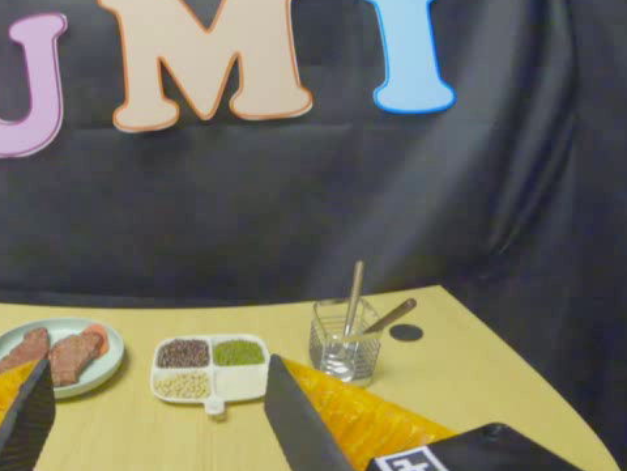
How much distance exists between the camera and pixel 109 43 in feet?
1.844

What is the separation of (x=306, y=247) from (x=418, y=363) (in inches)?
11.97

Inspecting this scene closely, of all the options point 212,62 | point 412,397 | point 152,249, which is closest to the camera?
point 412,397

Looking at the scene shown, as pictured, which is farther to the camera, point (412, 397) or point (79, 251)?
point (79, 251)

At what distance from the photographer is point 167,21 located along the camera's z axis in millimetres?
565

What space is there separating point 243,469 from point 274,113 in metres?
0.566

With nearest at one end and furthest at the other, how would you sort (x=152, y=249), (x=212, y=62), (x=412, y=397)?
1. (x=412, y=397)
2. (x=212, y=62)
3. (x=152, y=249)

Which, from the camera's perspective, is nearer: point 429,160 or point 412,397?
point 412,397

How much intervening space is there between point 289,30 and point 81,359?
0.645 m

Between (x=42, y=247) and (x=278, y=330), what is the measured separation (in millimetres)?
466

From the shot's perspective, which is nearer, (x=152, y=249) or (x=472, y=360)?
(x=472, y=360)

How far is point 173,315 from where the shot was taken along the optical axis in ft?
2.265

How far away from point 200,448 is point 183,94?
57.2cm

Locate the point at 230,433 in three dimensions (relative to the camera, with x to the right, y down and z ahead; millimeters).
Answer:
(-75, 260, 437)

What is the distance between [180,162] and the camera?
0.660 m

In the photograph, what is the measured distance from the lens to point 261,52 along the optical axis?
61.2cm

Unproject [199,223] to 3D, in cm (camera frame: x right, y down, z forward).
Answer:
(-19.2, -2.3, 70.6)

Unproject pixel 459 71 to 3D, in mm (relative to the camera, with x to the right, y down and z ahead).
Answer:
(280, -309, 680)

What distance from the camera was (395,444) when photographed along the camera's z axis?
0.099 metres

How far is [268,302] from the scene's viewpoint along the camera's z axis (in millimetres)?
793

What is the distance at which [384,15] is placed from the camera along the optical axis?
623 mm

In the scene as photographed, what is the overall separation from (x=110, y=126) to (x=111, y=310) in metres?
0.374

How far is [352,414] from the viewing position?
0.115 metres
